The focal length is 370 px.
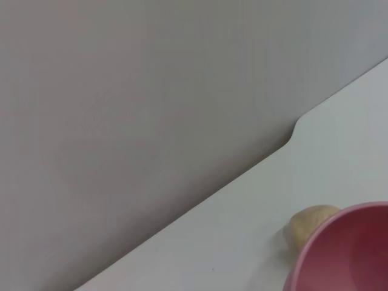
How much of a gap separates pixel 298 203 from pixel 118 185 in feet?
0.64

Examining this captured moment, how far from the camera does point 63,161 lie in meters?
0.32

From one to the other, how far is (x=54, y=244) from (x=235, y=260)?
0.18m

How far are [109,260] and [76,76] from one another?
9.25 inches

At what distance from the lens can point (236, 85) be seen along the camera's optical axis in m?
0.40

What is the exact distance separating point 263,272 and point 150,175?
0.15m

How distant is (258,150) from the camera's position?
1.608 feet

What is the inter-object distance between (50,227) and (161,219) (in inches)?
5.33

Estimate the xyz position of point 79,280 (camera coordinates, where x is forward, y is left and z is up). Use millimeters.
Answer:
(418, 124, -150)

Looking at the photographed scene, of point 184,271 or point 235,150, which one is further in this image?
point 235,150

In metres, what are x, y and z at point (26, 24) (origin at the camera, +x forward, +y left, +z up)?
(0.248, 0.108, 0.081)

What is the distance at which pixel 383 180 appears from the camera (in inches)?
15.98

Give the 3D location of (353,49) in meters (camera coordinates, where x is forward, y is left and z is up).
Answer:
(0.495, -0.216, 0.130)

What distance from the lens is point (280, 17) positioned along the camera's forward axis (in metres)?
0.38

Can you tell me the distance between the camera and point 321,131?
18.84 inches

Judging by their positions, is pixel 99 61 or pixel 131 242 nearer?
pixel 99 61

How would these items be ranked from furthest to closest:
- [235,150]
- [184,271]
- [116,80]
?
[235,150] > [184,271] > [116,80]

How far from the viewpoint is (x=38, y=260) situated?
367 mm

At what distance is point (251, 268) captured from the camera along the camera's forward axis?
36.2 centimetres

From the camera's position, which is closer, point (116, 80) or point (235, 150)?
point (116, 80)

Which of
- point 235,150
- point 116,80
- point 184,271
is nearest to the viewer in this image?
point 116,80

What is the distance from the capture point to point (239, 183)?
440 millimetres

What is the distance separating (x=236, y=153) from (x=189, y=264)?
0.504ft
